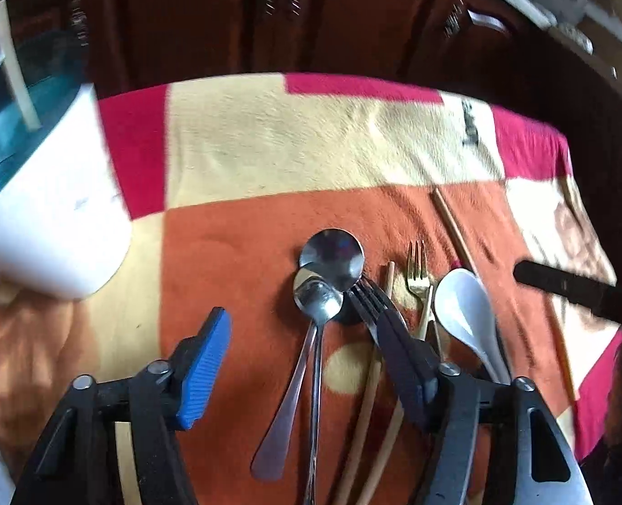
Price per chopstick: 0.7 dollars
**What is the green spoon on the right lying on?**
The spoon on the right is white, not green, and it lies on chopsticks and a colourful cloth.

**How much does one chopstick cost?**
0.7 dollars

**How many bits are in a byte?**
Eight bits

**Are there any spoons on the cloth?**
Yes, there are.

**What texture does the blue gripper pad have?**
Ridged

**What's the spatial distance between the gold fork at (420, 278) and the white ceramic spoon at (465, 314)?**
approximately 1.8 inches

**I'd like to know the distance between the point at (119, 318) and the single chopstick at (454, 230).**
approximately 10.4 inches

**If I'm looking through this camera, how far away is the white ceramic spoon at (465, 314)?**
approximately 7.1 inches

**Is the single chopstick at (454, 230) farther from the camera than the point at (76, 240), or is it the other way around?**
the single chopstick at (454, 230)

